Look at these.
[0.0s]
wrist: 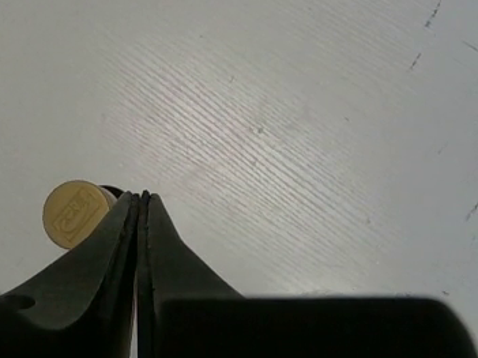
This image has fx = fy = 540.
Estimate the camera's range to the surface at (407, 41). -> 0.380 m
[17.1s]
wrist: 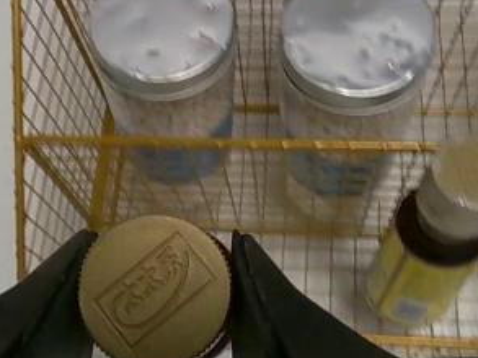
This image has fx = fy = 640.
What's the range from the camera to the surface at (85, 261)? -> 0.116 m
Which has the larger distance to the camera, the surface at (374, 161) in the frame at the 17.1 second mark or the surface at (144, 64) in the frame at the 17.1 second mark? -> The surface at (374, 161) in the frame at the 17.1 second mark
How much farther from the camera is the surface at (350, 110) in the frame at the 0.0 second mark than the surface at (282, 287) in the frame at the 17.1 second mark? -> 0.262 m
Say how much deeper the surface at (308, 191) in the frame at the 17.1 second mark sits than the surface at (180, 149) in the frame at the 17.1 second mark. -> 0.064 m
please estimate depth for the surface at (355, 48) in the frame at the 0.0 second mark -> 0.378 m
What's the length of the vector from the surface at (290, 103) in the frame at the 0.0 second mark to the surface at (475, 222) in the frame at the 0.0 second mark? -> 0.139 m
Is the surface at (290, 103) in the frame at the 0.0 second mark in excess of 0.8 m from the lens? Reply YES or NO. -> NO
